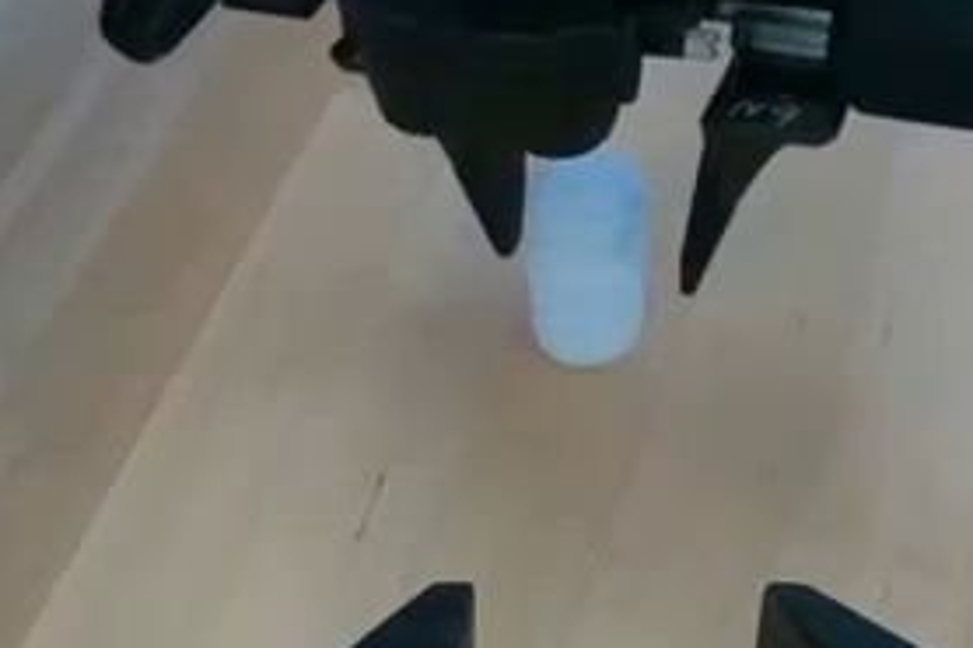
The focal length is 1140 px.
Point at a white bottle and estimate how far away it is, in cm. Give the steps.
Position in the image: (589, 239)
Opposite edges: (530, 257), (649, 257)
Size in pixels = 649 - 530 = 119 px
Actual size ≈ 3.2 cm
Depth = focal length × actual size / size in pixels = 1140 × 3.2 / 119 = 30.7 cm
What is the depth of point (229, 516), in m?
0.32
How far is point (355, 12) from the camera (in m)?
0.20
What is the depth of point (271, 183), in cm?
37.6
